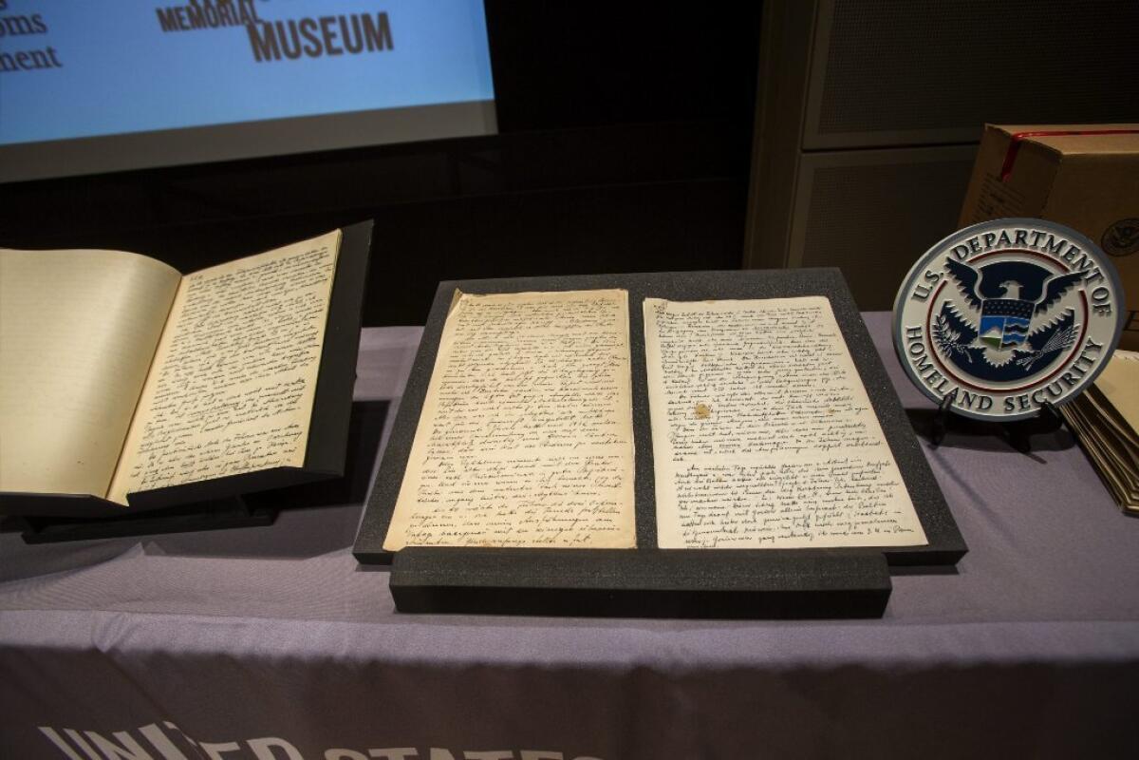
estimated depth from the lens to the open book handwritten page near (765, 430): 31.9 inches
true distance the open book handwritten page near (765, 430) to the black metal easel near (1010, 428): 10.9 inches
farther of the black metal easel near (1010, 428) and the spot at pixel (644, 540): The black metal easel near (1010, 428)
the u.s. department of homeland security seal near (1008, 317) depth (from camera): 30.9 inches
